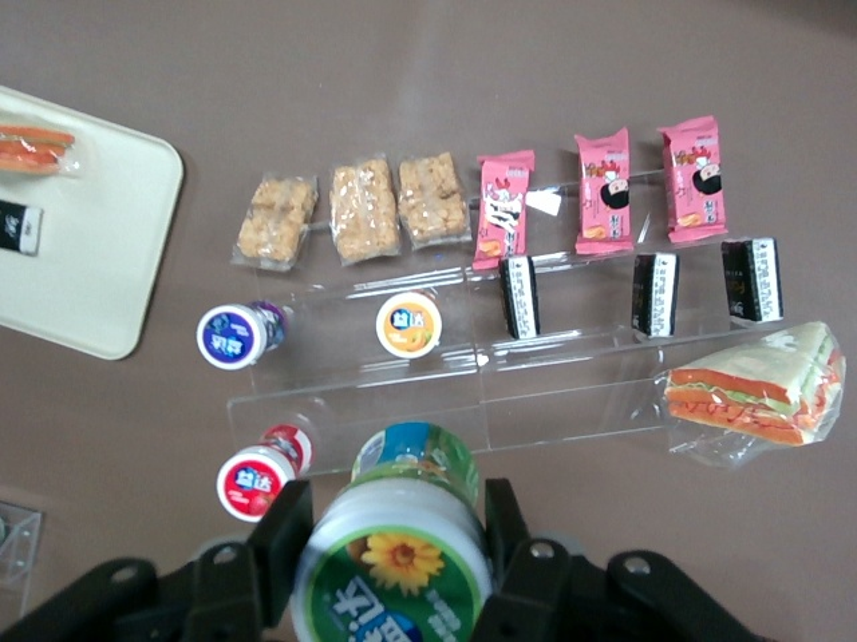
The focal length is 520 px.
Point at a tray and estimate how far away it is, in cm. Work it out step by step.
Position in the image: (78, 294)
Edge pixels: (37, 336), (95, 118)
Apparent size = √((95 − 37)² + (336 − 118)²) = 226 px
Real size ≈ 27.0 cm
Distance from the camera = focal length × real size ÷ apparent size = 520 × 27.0 ÷ 226 = 62.1 cm
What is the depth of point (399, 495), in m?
0.14
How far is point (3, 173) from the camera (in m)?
0.60
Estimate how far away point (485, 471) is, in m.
0.62
